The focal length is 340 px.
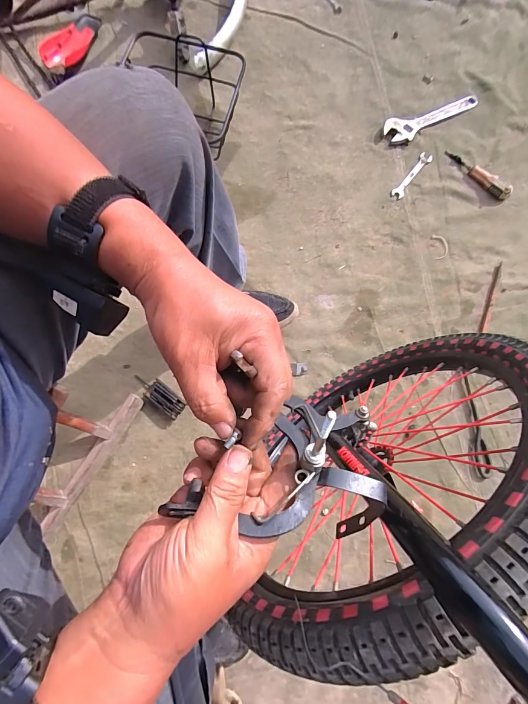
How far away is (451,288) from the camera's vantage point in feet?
2.525

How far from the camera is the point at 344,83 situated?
83.1 cm

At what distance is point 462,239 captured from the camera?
0.788 meters

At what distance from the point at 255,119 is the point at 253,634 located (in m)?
0.975

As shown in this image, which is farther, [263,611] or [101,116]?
[263,611]

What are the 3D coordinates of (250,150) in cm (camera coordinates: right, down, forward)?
(-3.3, -49.1, 81.9)

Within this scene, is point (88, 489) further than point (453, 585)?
Yes

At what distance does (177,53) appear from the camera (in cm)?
78.4

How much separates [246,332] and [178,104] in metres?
0.238

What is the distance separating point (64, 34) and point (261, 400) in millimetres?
1166

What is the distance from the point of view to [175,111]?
0.970 feet

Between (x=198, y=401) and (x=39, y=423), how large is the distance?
0.571 ft

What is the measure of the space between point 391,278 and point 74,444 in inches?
30.40

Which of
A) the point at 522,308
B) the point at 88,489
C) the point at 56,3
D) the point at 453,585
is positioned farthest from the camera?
the point at 56,3

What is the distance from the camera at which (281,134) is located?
820 millimetres

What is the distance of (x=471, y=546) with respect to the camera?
0.245 metres

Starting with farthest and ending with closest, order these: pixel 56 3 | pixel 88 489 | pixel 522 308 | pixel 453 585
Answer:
1. pixel 56 3
2. pixel 522 308
3. pixel 88 489
4. pixel 453 585

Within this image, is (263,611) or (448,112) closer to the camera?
(263,611)

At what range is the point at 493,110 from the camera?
82.1cm

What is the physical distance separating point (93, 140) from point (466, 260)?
0.795 metres

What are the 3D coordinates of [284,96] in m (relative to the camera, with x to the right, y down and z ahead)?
(0.050, -0.629, 0.828)

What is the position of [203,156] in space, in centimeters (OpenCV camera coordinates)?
(-6.2, -19.9, 34.3)

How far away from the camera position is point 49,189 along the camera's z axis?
0.220m
